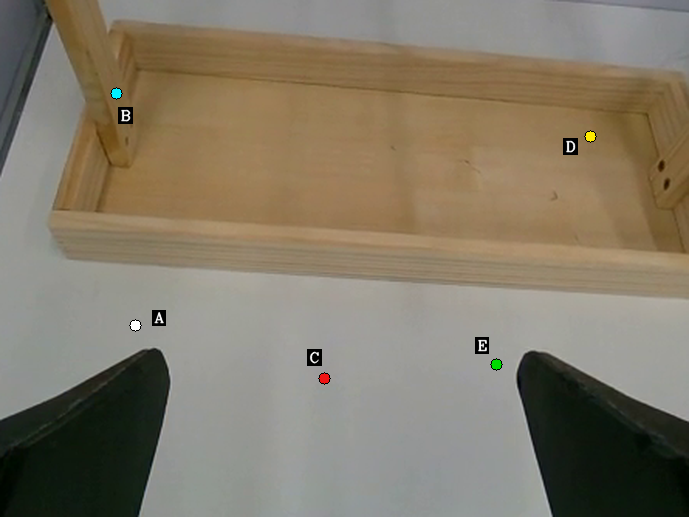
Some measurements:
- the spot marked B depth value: 51.1 cm
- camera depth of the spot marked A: 48.5 cm
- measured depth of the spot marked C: 47.4 cm
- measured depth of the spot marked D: 62.0 cm
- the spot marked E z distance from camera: 48.9 cm
